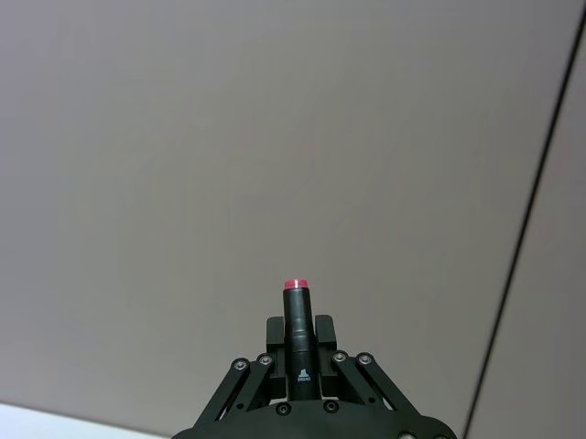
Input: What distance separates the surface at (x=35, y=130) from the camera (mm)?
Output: 294 mm
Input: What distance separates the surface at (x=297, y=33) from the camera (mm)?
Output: 233 mm
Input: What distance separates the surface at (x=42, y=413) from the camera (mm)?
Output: 392 mm
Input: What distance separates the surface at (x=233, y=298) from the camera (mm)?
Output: 307 mm
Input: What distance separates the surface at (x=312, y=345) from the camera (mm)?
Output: 147 mm
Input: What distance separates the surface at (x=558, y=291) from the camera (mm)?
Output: 250 mm
